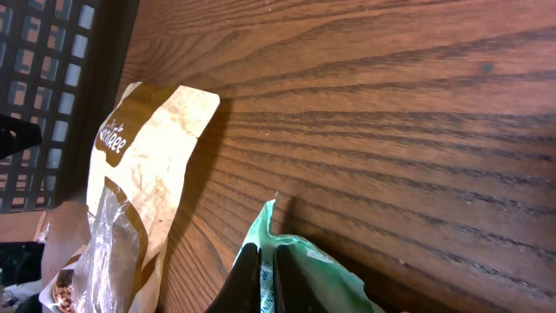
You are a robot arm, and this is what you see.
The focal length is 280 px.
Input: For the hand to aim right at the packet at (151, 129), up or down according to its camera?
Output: Up.
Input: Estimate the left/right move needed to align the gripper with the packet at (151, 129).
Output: 7.5 centimeters to the left.
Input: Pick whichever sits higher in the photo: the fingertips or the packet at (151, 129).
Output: The packet at (151, 129).
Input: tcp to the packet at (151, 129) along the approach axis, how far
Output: About 8.8 centimeters.
